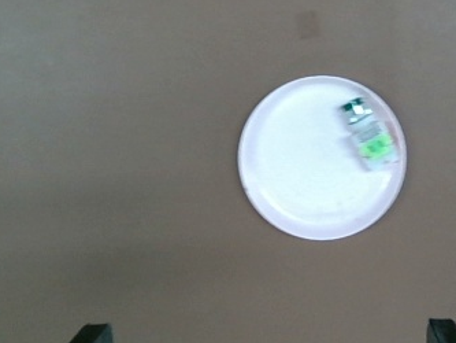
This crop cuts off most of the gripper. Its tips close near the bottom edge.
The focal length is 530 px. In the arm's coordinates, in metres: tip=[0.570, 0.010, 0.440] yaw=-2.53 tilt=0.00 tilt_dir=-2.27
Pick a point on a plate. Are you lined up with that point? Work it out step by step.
Plate: at (304, 174)
Where the gripper would land: (298, 153)
Gap right in the image: about 0.006 m
Gap up in the image: about -0.024 m
Image right, in the arm's axes = (cos(yaw), sin(yaw)) = (cos(-2.53), sin(-2.53)) = (-0.819, -0.574)
Image up, in the arm's axes = (-sin(yaw), cos(yaw)) = (0.574, -0.819)
Move = gap right * image right + gap up * image up = 0.006 * (-0.819, -0.574) + (-0.024) * (0.574, -0.819) = (-0.019, 0.016) m
New position = tip + move = (0.570, 0.010) + (-0.019, 0.016) = (0.551, 0.026) m
Distance to move = sqrt((-0.019)^2 + 0.016^2) = 0.025 m
Lined up (within 0.02 m)? 0.025 >= 0.02, so no
